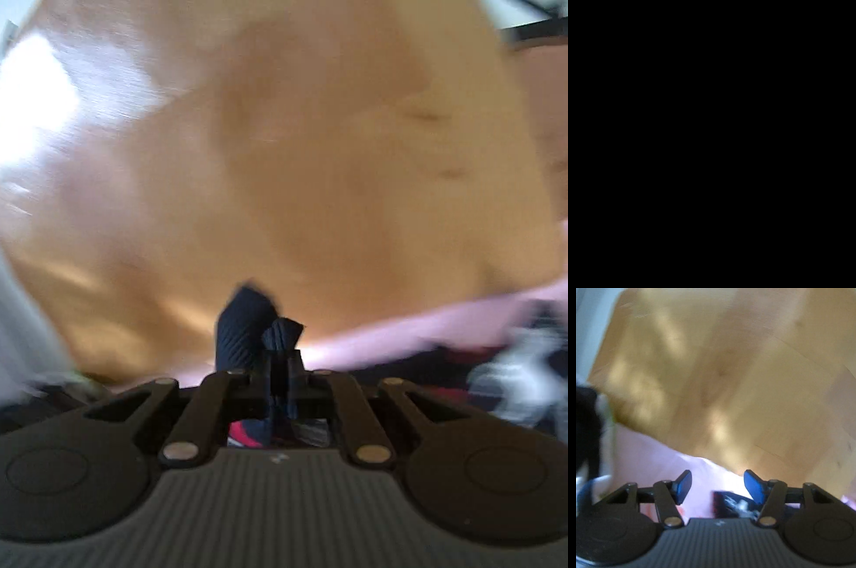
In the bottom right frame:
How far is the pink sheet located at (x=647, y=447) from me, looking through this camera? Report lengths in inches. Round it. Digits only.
11
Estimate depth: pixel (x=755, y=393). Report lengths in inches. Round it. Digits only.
12
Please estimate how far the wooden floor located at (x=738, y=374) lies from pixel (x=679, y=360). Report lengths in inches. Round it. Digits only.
4
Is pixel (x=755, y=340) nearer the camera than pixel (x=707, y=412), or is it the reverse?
pixel (x=755, y=340)
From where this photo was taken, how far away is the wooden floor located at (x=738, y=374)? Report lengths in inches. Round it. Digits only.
11
